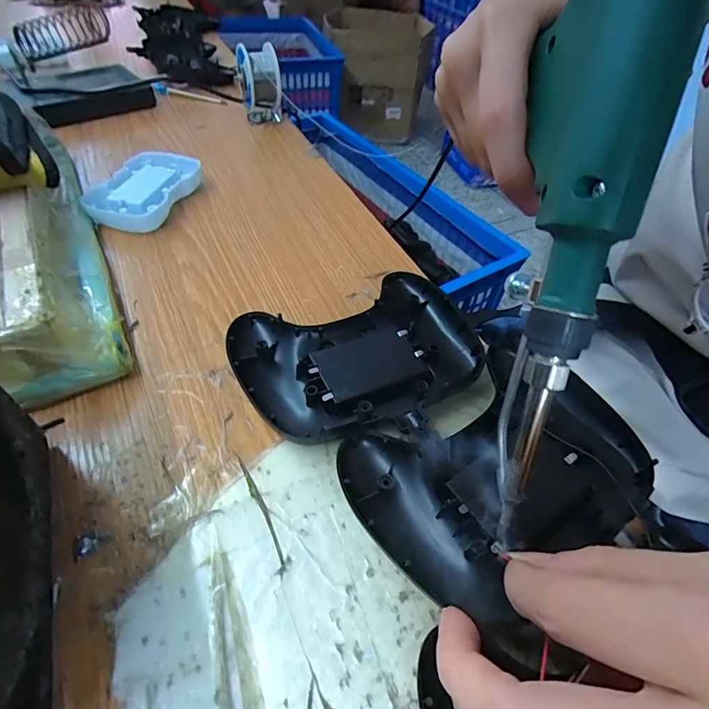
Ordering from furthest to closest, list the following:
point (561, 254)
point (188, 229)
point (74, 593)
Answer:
point (188, 229), point (74, 593), point (561, 254)

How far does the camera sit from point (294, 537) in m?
0.170

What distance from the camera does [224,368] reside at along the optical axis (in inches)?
8.86

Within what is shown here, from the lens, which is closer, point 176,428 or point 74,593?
point 74,593

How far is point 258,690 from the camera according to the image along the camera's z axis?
0.453 feet

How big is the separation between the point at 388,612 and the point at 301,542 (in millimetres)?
41

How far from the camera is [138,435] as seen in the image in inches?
7.80

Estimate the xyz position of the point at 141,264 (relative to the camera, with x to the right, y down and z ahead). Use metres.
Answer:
(-0.140, -0.059, 0.279)

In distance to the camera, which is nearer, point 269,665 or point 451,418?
point 269,665

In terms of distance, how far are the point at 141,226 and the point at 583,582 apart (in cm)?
31.4

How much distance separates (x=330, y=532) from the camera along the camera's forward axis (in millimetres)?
172

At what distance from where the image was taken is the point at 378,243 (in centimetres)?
30.8

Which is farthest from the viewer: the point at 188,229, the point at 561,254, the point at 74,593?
the point at 188,229

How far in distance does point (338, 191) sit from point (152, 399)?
8.92 inches

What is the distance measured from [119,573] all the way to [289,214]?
0.837 feet

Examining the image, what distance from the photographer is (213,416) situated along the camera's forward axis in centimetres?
20.6

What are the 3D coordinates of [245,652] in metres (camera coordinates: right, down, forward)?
(-0.037, 0.101, 0.145)

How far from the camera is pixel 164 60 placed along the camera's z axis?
0.517 metres

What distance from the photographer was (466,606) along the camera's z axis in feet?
0.499

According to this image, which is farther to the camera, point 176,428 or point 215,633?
point 176,428

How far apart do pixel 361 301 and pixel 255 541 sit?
0.150 metres

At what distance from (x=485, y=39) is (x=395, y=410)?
0.504 ft

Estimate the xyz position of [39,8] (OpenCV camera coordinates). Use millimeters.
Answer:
(-511, -563, 693)
